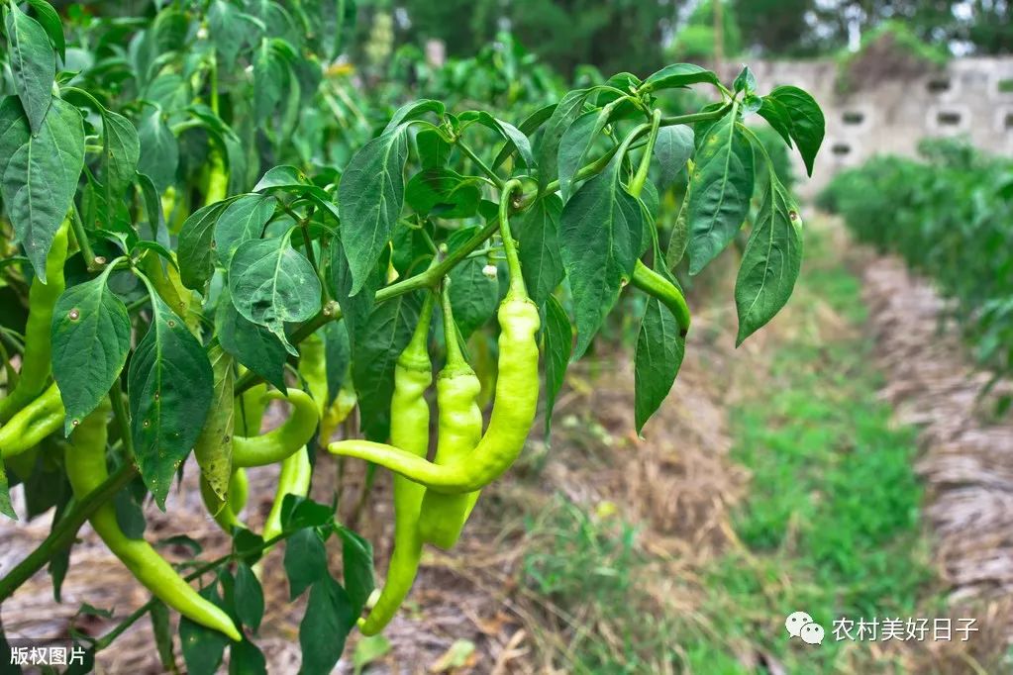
Please estimate the real-world length of the green chili pepper at pixel x=404, y=488, taking its longest visible dimension. ~18.6 centimetres
Hey, how wide's the leaf with holes at pixel x=167, y=397? ~4.2 centimetres
What's the end-to-end length of the plant stem at pixel x=510, y=240? ~5.9 centimetres
What is the true length of the leaf with holes at pixel x=167, y=397, not its size in pixels? ~11.3 centimetres
Guess how far the plant stem at pixel x=510, y=240 is from the lens. ~70.1 centimetres
